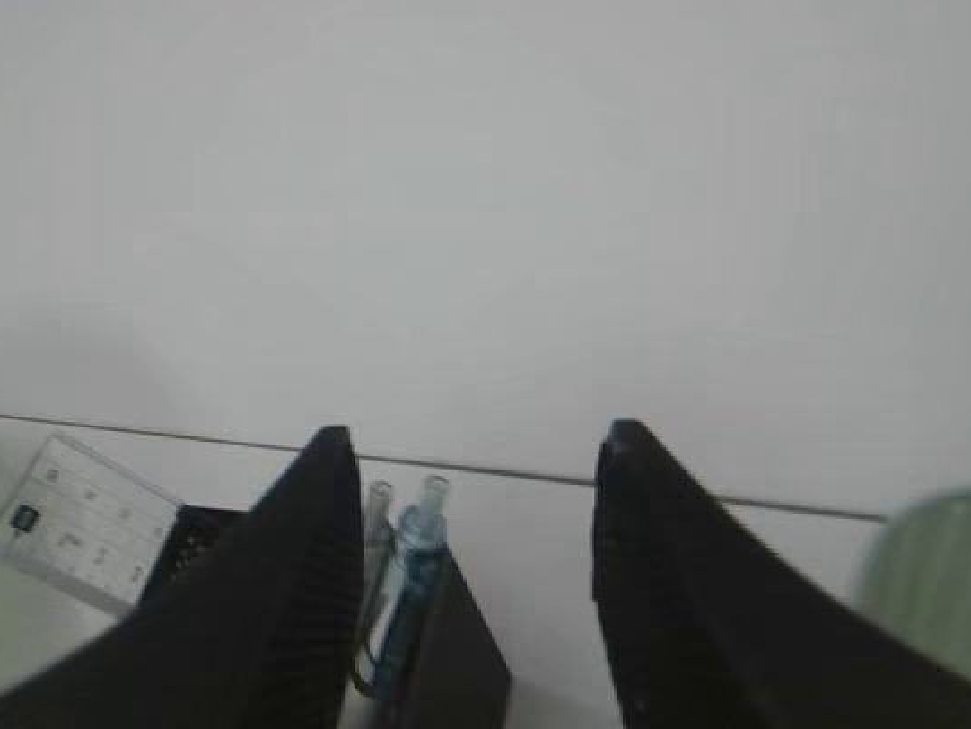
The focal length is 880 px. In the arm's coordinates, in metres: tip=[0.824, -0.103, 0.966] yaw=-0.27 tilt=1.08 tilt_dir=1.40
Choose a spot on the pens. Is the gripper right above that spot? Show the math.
Pens: at (408, 559)
Spot straight below the gripper: (573, 718)
Gap right in the image ≈ -0.028 m
Gap up in the image ≈ 0.015 m
Image right, in the arm's axes = (cos(yaw), sin(yaw)) = (cos(-0.27), sin(-0.27)) = (0.964, -0.267)
Image up, in the arm's axes = (-sin(yaw), cos(yaw)) = (0.267, 0.964)
Move = gap right * image right + gap up * image up = -0.028 * (0.964, -0.267) + 0.015 * (0.267, 0.964) = (-0.023, 0.022) m
Target = tip + move = (0.824, -0.103) + (-0.023, 0.022) = (0.801, -0.081) m
Distance to move = sqrt((-0.023)^2 + 0.022^2) = 0.032 m
Lined up (within 0.02 m)? 0.032 >= 0.02, so no
